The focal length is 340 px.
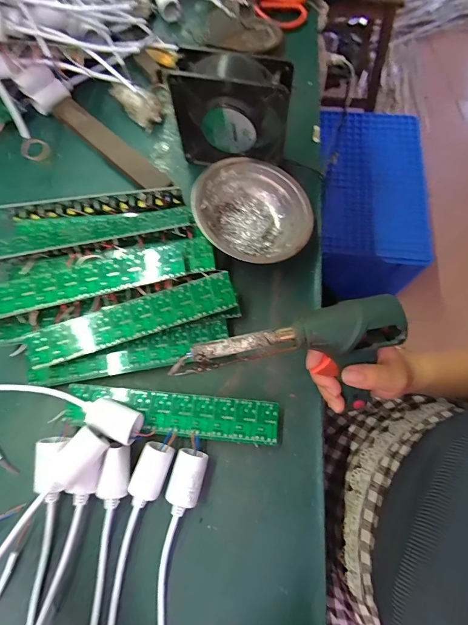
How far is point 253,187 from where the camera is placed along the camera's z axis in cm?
40.8

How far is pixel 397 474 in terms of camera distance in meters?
0.367

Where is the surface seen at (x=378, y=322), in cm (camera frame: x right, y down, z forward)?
(11.2, 0.8, 26.7)

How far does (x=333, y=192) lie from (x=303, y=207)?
0.669 meters

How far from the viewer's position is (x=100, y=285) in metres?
0.328

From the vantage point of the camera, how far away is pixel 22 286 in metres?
0.332

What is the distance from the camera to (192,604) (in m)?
0.298

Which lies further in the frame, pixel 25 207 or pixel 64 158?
pixel 64 158

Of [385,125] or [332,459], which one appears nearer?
[332,459]

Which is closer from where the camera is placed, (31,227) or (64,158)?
(31,227)

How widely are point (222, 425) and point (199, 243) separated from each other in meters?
0.182

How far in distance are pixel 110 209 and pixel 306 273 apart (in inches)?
9.35

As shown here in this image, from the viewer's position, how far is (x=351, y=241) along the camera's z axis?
36.59 inches

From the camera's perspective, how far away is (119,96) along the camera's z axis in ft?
1.494

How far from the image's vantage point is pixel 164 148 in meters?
0.447

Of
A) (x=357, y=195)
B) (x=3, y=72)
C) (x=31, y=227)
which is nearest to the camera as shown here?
(x=31, y=227)

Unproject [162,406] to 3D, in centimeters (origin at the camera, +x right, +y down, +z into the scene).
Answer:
(-6.9, 9.1, 33.3)

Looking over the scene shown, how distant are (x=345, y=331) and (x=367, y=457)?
20.3 centimetres

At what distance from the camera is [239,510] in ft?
1.057

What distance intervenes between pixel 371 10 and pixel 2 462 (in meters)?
1.367

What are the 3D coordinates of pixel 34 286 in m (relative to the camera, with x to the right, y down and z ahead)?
(-0.192, -0.025, 0.331)

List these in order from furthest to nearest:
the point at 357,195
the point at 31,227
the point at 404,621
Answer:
the point at 357,195, the point at 31,227, the point at 404,621

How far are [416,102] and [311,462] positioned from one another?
1.703 meters
